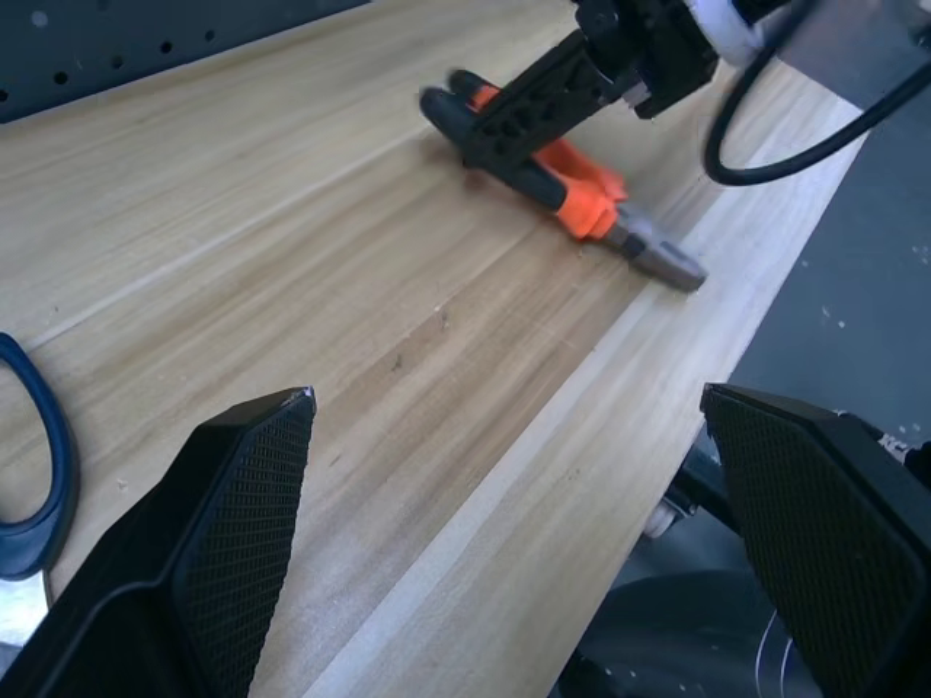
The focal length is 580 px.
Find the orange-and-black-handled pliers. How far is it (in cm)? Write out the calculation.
Location: (570, 185)
Edges: (428, 88), (702, 283)
Size in pixels = √((702 − 428)² + (283 − 88)²) = 336 px
True size ≈ 15.7 cm
Depth = focal length × true size ÷ size in pixels = 580 × 15.7 ÷ 336 = 27.1 cm
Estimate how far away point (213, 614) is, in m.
0.064
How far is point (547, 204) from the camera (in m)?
0.263
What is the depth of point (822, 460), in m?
0.071
